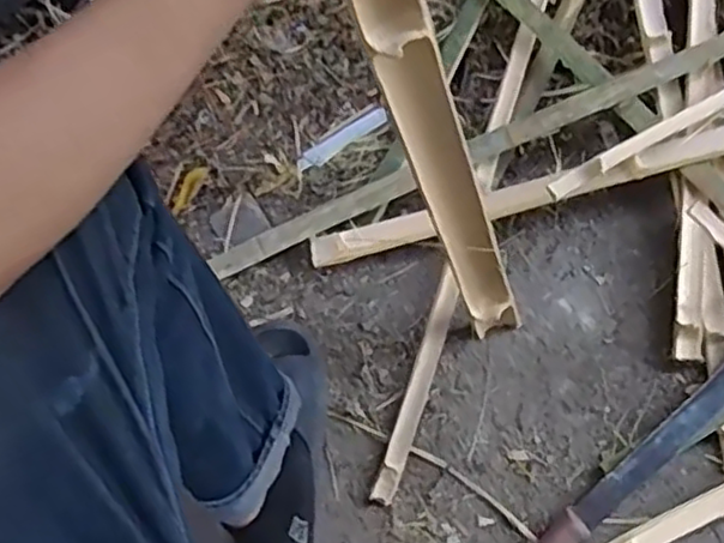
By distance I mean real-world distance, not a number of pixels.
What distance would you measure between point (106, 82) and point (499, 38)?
2.341 feet

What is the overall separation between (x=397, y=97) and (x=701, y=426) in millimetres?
486

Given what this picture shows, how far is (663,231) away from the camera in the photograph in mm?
935

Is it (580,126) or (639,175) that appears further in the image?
(580,126)

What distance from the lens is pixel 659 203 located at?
95.1 centimetres

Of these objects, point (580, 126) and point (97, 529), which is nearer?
point (97, 529)

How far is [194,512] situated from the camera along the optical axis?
0.817 m

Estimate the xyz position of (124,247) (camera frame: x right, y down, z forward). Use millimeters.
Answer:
(-148, -15, 520)

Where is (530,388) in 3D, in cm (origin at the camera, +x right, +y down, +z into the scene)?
(19.5, 13.5, 88.4)

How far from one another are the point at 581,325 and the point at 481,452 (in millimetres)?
195

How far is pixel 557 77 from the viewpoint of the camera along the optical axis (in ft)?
3.411

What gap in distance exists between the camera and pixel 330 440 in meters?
0.900

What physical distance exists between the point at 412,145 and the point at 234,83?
0.471 meters

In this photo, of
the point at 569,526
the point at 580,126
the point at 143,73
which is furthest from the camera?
the point at 580,126

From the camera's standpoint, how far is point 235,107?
1.070 meters

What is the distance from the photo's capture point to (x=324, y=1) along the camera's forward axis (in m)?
1.077

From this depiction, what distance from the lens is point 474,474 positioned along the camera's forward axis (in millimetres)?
850

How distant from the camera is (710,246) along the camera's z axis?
881mm

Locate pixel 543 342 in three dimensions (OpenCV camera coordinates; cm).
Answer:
(21.5, 8.4, 90.6)

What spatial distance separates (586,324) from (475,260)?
204mm

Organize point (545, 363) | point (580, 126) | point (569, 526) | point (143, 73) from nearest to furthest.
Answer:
point (143, 73)
point (569, 526)
point (545, 363)
point (580, 126)

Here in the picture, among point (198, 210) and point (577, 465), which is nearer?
point (577, 465)

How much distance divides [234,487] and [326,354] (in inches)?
10.76
